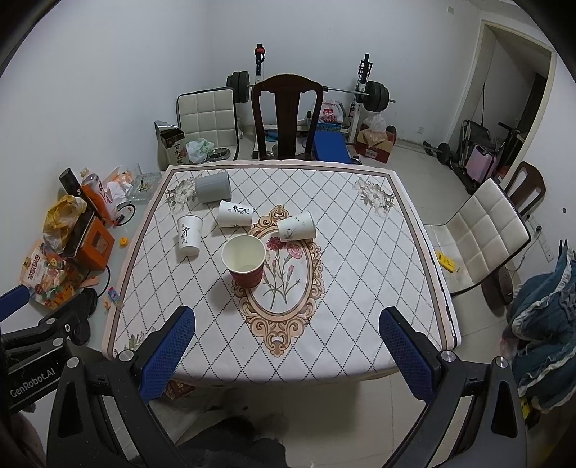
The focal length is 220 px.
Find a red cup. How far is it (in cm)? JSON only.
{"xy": [244, 251], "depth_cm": 46.2}
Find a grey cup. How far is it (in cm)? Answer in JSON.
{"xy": [211, 187], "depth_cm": 61.8}
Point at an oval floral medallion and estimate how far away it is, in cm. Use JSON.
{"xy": [277, 309], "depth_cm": 48.9}
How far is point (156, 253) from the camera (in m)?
0.560
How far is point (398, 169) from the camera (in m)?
2.150
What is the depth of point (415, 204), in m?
1.828
